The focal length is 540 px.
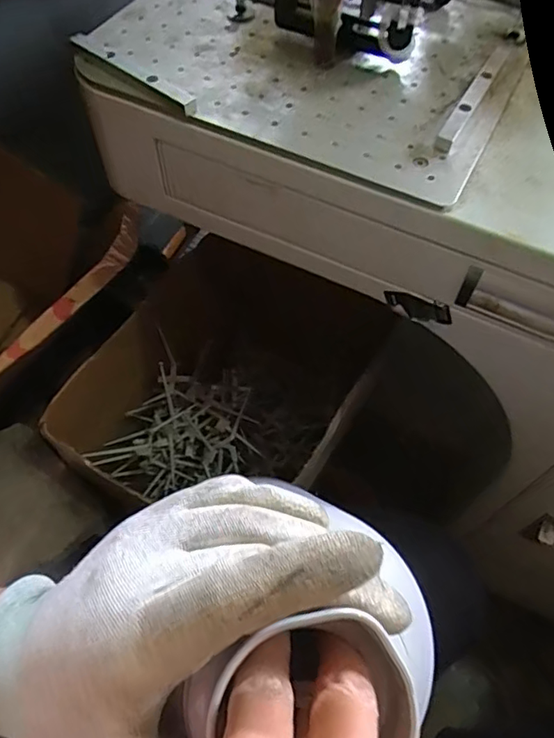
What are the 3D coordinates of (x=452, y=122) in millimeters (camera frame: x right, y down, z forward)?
(128, -179, 394)

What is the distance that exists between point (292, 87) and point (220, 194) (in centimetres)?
10.3

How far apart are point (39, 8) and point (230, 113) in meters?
0.479

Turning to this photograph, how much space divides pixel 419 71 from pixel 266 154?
0.157 meters

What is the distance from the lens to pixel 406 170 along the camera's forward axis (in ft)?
1.267

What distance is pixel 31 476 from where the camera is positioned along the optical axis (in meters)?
0.690

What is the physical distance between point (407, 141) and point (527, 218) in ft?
0.341

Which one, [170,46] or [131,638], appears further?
[170,46]

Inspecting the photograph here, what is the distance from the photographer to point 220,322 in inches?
34.73

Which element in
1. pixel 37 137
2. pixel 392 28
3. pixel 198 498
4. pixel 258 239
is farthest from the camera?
pixel 37 137

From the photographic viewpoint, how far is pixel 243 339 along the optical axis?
911 millimetres

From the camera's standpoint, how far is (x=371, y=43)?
17.65 inches

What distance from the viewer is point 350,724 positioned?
159 millimetres

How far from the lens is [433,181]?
38.1cm

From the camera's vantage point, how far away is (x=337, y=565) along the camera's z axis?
15.8cm

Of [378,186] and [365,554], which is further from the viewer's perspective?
[378,186]

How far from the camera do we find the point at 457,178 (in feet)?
1.244

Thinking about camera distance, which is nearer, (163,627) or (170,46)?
(163,627)

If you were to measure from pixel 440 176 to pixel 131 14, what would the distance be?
323mm

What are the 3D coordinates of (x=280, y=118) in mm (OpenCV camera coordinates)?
(2, -191, 413)

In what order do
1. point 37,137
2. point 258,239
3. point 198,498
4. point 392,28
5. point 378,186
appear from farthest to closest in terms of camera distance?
point 37,137, point 258,239, point 392,28, point 378,186, point 198,498

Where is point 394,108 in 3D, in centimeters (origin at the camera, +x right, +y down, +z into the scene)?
(9.1, -20.2, 42.0)

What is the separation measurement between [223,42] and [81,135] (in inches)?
13.41
